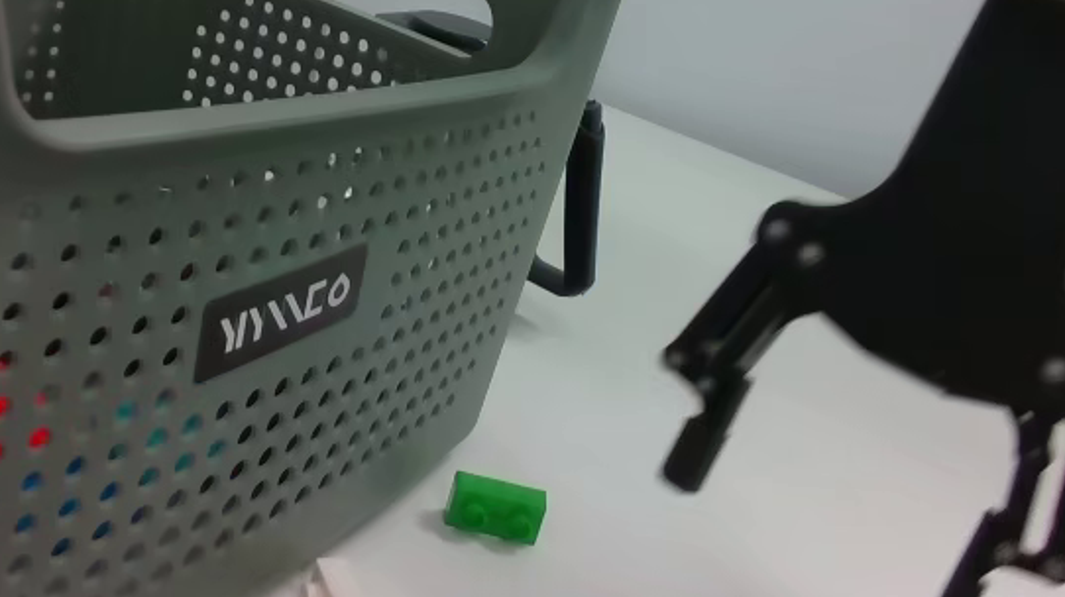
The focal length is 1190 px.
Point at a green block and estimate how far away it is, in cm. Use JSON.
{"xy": [486, 505], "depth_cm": 39.6}
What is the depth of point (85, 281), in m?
0.232
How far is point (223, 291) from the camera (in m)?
0.264
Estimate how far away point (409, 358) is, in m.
0.357
